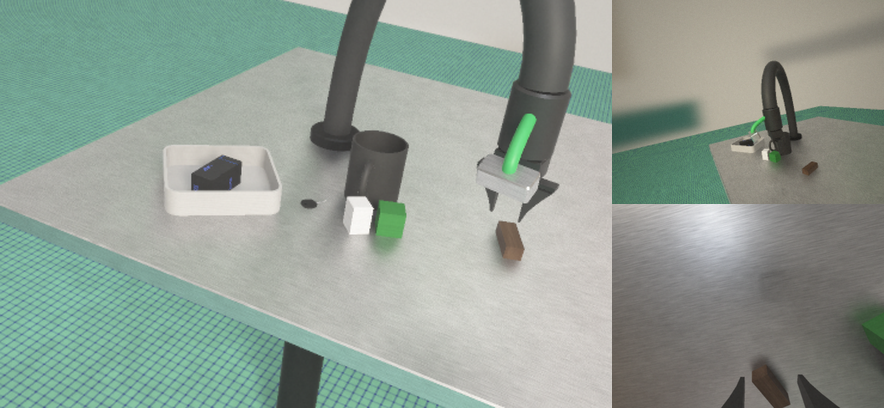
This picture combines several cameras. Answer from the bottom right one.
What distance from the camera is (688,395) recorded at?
236mm

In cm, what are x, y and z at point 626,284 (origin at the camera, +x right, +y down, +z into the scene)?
(-13.7, -2.4, 17.5)

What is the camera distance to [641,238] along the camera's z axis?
158 millimetres

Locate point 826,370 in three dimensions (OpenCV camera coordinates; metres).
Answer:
(0.117, 0.096, 0.214)

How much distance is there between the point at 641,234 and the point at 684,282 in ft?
0.194

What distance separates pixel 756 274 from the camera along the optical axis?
0.551ft

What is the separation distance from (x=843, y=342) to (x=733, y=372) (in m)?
0.161

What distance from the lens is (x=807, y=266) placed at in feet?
0.536

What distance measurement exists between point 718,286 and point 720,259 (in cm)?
3.0

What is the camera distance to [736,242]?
0.157 m

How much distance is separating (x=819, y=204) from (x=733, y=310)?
139 millimetres

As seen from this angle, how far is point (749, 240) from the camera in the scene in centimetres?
15.6

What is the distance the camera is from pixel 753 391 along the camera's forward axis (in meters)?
0.231

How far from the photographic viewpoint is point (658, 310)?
186mm

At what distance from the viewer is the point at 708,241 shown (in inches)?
6.20

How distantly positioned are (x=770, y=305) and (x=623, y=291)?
171mm

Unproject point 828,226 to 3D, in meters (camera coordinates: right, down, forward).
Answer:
(0.081, -0.080, 0.150)

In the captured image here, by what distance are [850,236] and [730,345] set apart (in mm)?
187
